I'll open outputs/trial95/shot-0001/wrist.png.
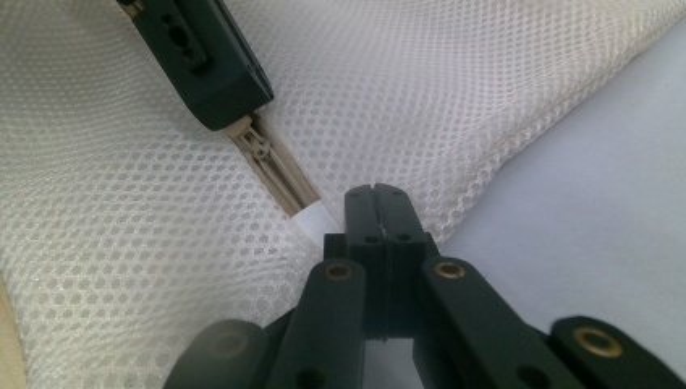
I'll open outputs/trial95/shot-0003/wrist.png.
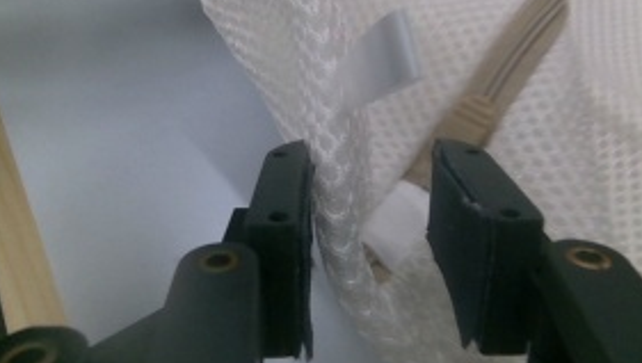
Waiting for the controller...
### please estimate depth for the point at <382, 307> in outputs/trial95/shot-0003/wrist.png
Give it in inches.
4.5 in

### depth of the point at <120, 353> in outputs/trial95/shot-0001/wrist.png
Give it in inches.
2.9 in

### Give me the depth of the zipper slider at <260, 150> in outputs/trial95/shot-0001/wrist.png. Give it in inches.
4.2 in

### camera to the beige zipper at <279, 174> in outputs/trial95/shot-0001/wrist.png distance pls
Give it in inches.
4.0 in

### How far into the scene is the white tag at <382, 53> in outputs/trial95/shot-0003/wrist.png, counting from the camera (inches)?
4.5 in

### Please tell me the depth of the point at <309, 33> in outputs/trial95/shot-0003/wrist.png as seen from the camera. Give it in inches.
5.5 in

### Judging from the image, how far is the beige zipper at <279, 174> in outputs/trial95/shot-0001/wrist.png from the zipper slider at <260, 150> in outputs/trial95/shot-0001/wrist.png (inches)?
0.4 in

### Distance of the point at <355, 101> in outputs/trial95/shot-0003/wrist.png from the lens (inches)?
5.0 in

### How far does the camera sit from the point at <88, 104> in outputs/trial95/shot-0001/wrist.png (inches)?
4.8 in

